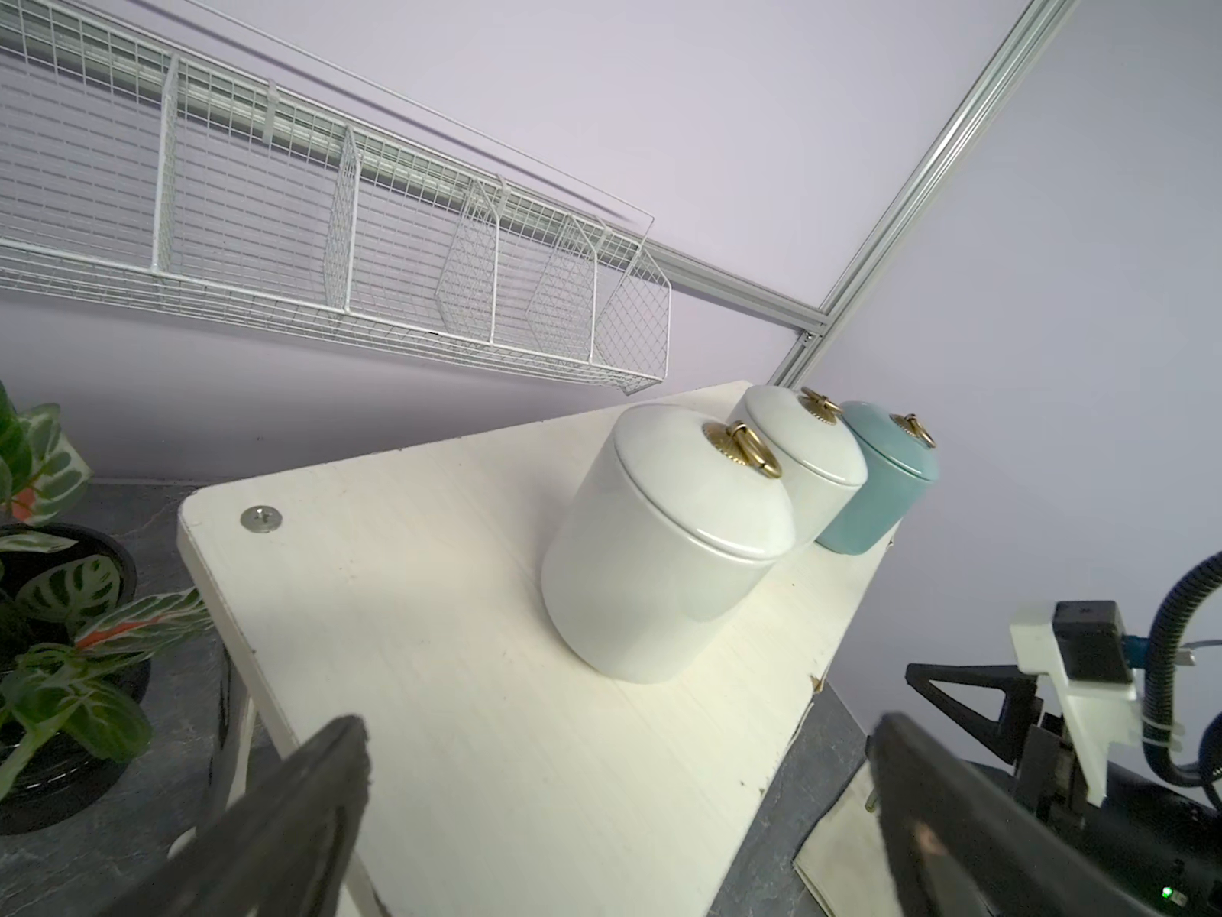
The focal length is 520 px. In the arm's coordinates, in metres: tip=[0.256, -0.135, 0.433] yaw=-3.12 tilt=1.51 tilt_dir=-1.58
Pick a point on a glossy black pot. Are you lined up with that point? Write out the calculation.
Glossy black pot: pixel (64, 778)
Going straight down, the gripper lands at: (481, 907)
Gap right in the picture ≈ -0.202 m
Gap up in the picture ≈ 0.121 m
Picture right, in the arm's axes = (cos(yaw), sin(yaw)) = (cos(-3.12), sin(-3.12)) = (-1.000, -0.022)
Picture up, in the arm's axes = (-sin(yaw), cos(yaw)) = (0.022, -1.000)
Move = gap right × picture right + gap up × picture up = -0.202 × (-1.000, -0.022) + 0.121 × (0.022, -1.000) = (0.205, -0.117) m
Goal = tip + move = (0.256, -0.135) + (0.205, -0.117) = (0.461, -0.252) m
Distance to move = √(0.205² + (-0.117)²) = 0.236 m
Lined up (within 0.02 m)? 0.236 ≥ 0.02, so no
